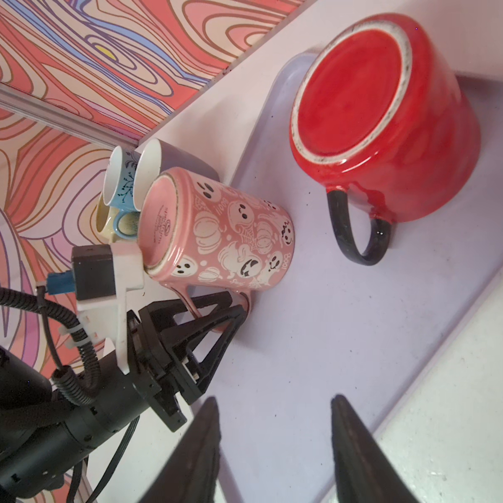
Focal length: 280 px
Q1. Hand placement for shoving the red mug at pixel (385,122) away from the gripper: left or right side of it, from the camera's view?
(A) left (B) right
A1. (A)

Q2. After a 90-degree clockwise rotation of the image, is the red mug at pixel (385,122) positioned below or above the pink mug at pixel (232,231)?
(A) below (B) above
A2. (A)

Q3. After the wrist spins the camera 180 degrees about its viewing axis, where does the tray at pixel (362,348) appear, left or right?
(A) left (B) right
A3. (A)

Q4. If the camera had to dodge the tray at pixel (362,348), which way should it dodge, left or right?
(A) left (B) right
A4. (A)

